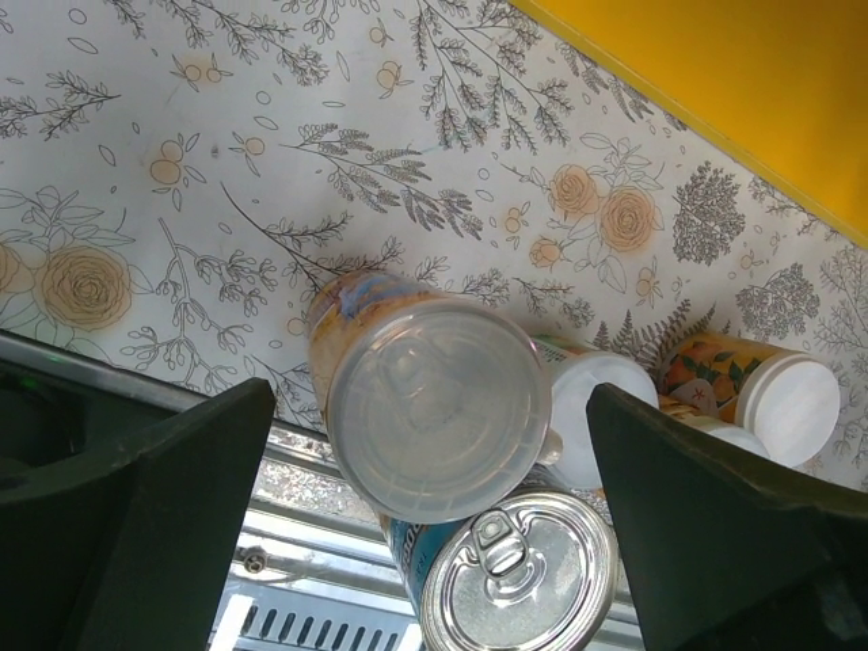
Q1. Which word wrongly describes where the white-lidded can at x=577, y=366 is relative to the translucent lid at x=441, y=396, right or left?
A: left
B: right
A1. A: left

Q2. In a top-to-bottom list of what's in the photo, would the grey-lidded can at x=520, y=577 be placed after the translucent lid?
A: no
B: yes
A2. B: yes

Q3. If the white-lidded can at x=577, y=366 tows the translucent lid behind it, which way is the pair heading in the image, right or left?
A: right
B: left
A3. A: right

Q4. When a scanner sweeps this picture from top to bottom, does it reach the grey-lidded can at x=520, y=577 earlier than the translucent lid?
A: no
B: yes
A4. A: no

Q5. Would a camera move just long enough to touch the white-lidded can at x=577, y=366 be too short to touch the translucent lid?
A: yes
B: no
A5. B: no

